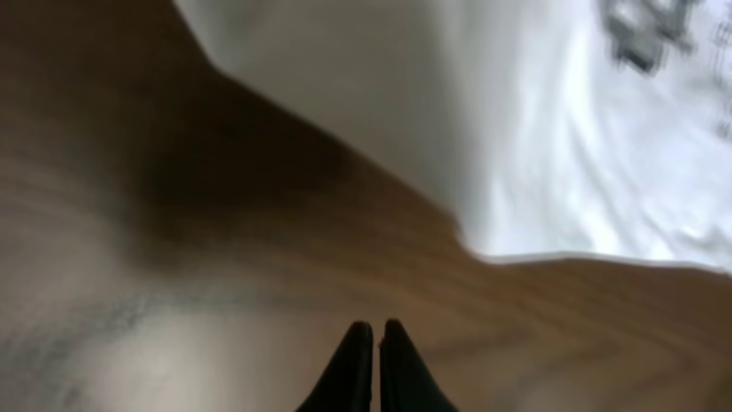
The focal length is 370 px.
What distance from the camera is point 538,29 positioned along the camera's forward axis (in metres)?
0.171

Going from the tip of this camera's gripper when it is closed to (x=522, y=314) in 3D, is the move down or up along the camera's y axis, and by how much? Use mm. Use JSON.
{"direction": "down", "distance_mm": 24}

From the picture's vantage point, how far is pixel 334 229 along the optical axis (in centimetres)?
14.6

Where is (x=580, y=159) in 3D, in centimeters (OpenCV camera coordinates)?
(11.3, -2.5, 19.7)

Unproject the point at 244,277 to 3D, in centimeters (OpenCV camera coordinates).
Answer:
(-4.5, 2.6, 13.4)

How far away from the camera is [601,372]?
0.241 m

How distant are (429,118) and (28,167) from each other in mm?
135

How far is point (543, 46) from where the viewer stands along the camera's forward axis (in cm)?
17.4

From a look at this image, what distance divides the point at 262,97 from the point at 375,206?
2.35 inches

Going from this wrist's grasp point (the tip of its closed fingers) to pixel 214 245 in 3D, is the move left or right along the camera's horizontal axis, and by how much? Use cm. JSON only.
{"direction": "left", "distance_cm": 5.3}

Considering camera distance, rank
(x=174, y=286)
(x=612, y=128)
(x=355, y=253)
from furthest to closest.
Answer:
(x=612, y=128) > (x=355, y=253) > (x=174, y=286)

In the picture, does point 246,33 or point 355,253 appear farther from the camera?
point 355,253

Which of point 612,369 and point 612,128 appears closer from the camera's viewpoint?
point 612,128

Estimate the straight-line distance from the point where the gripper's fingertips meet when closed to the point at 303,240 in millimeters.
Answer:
56

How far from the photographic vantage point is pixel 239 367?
5.44 inches

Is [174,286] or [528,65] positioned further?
[528,65]

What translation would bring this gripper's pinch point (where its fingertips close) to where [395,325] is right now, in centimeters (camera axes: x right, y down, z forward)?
(0.7, -0.6, -0.8)

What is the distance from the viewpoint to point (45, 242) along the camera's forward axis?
10.8 centimetres

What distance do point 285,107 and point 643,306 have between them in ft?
0.875

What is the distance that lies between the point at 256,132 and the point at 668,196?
26.0 cm

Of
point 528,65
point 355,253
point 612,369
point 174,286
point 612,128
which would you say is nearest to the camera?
point 174,286

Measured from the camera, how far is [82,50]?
105 millimetres

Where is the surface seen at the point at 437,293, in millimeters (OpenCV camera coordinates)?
(32, 40, 173)

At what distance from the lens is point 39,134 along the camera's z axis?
104 mm

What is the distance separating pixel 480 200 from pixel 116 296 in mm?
148

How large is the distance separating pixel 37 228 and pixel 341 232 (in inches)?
3.74

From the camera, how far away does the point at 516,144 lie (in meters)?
0.177
